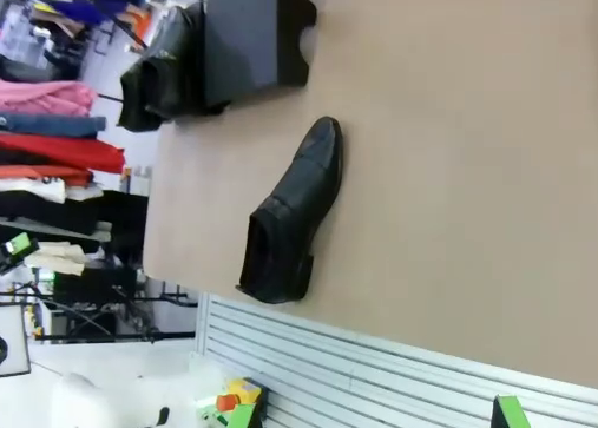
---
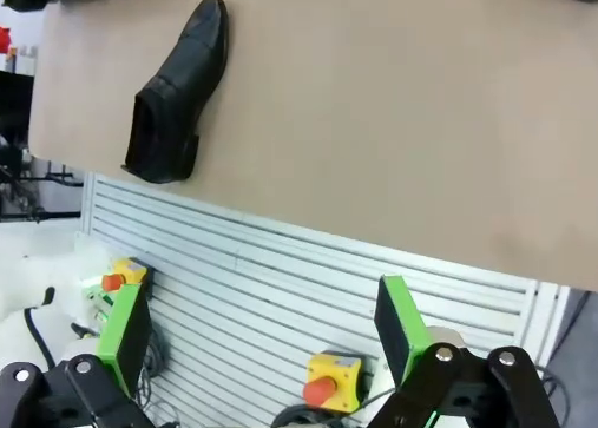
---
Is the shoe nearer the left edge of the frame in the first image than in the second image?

no

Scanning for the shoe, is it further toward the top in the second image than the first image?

yes

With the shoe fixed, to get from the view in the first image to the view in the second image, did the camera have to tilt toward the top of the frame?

no

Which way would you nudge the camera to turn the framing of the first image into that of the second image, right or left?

right

